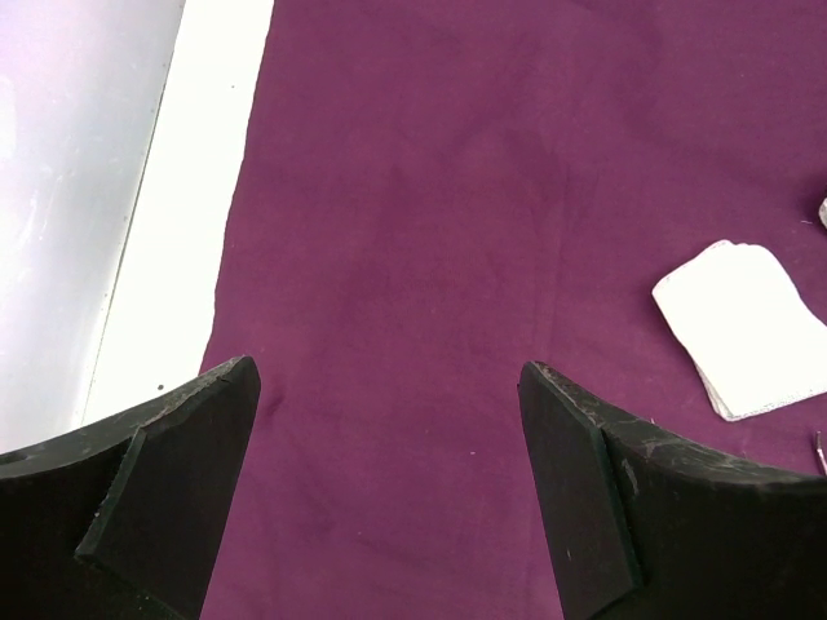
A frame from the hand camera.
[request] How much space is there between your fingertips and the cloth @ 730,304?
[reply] Measured from the fingertips, the cloth @ 730,304 is 16.4 centimetres away.
